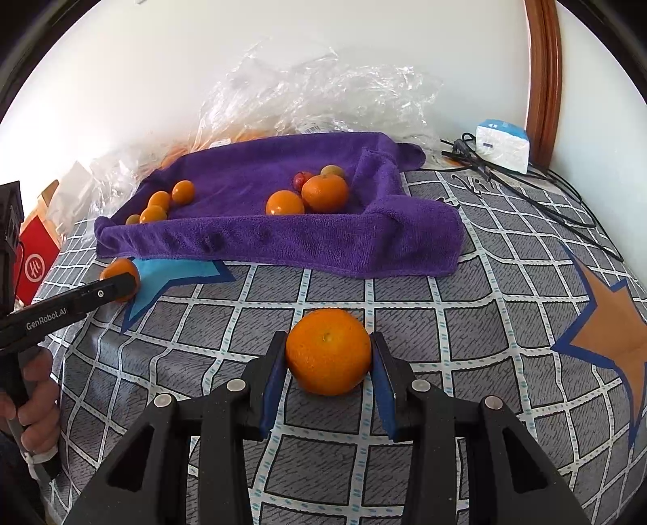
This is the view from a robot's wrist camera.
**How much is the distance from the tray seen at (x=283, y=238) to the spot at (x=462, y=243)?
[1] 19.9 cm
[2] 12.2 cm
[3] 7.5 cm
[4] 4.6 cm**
2

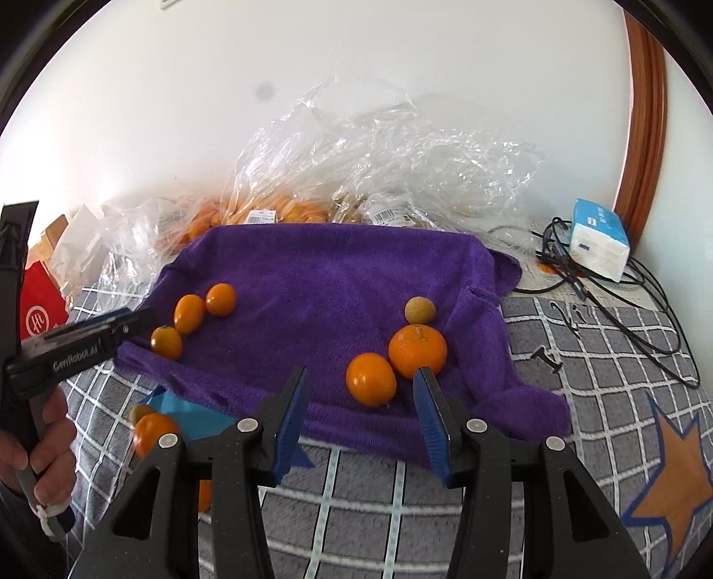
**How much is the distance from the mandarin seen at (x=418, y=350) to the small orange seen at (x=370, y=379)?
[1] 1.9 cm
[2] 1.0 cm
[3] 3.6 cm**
3

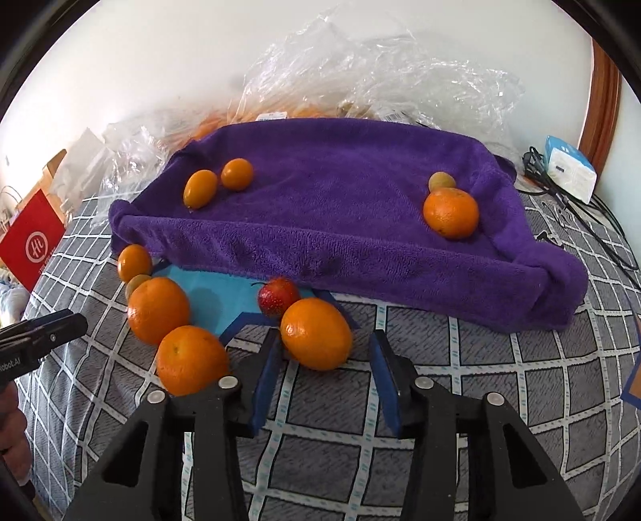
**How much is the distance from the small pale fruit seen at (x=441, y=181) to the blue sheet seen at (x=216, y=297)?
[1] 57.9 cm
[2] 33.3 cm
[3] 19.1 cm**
3

